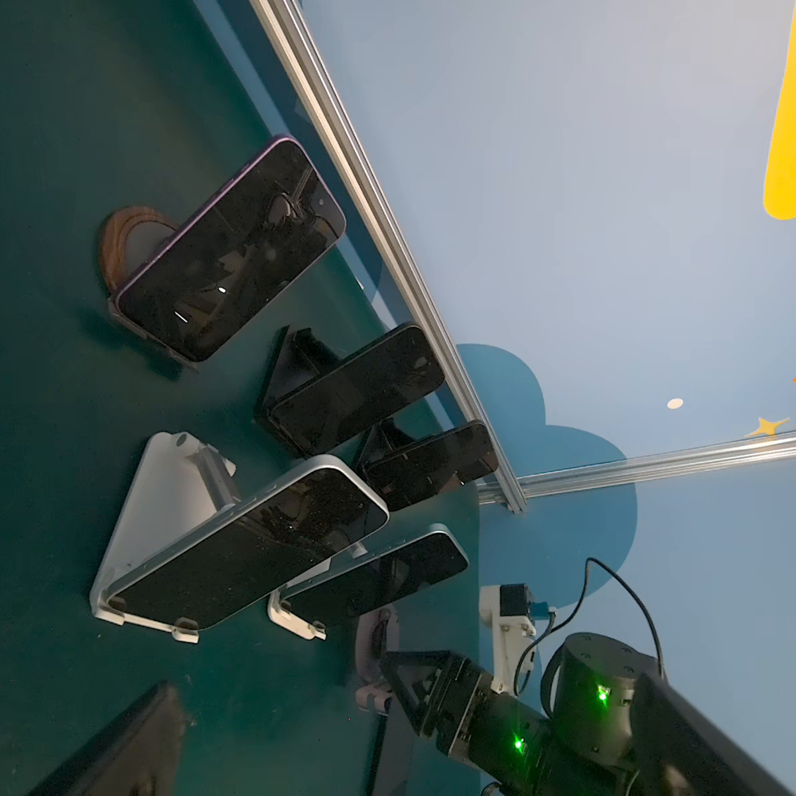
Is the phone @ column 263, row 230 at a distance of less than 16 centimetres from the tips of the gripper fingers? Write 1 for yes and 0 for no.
0

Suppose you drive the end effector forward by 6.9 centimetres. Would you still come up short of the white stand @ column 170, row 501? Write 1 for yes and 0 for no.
1

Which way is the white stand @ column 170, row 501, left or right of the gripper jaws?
left

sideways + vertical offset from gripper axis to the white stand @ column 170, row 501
left by 14.9 centimetres and down by 7.9 centimetres

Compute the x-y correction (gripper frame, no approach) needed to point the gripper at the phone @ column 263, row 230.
left by 8.8 centimetres and up by 6.4 centimetres

